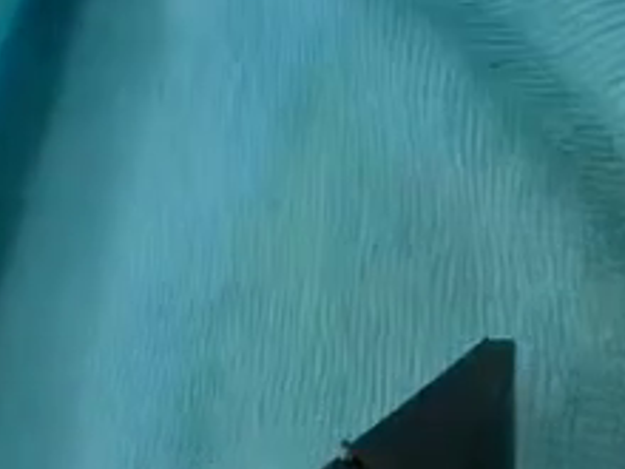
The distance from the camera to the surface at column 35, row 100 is 21 cm.
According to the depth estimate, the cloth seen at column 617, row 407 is 11 cm from the camera.
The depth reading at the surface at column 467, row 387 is 9 cm.
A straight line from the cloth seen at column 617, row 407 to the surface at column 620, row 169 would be 3 cm long.
